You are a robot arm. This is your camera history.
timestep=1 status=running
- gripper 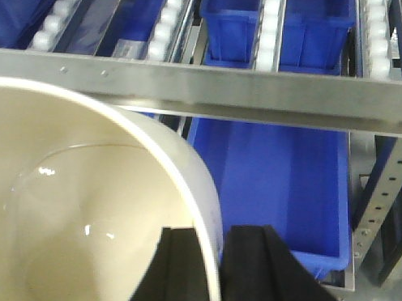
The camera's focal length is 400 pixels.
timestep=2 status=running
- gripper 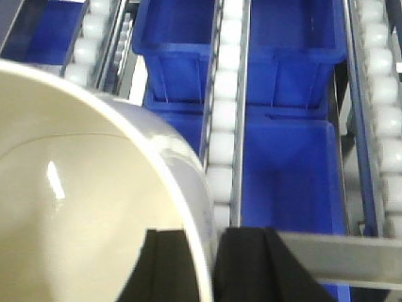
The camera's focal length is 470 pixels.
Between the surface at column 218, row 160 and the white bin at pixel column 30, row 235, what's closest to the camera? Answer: white bin at pixel column 30, row 235
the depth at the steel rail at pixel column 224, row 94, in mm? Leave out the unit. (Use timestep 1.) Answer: 499
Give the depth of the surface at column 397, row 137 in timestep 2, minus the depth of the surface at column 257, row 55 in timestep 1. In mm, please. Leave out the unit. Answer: -120
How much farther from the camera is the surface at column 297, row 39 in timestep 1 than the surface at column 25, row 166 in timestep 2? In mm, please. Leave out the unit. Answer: 738
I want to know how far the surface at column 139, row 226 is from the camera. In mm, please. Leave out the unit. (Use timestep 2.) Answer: 175
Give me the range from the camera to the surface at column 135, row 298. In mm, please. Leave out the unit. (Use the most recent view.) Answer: 84
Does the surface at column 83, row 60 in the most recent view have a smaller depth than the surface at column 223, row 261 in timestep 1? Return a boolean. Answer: false
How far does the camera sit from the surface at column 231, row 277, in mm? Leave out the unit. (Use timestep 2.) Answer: 93
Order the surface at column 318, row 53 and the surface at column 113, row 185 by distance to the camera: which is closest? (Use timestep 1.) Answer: surface at column 113, row 185
